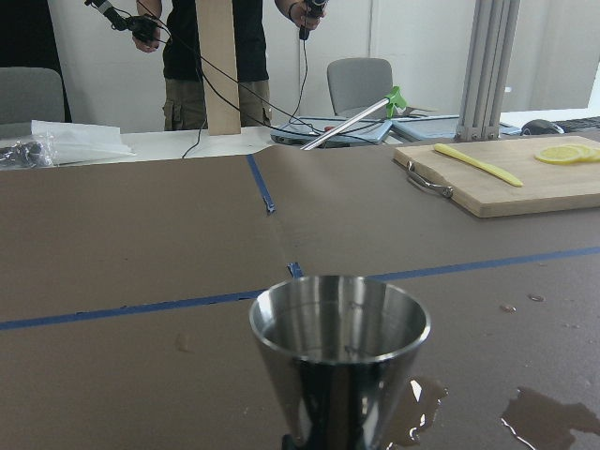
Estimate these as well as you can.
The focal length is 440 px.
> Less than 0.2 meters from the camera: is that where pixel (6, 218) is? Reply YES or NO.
NO.
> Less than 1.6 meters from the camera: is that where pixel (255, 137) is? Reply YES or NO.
YES.
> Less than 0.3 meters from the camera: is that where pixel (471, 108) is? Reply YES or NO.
NO.
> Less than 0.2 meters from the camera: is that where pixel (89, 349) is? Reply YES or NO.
NO.
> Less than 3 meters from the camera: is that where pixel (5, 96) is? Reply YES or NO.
YES.
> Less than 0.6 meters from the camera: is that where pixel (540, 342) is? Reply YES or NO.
YES.
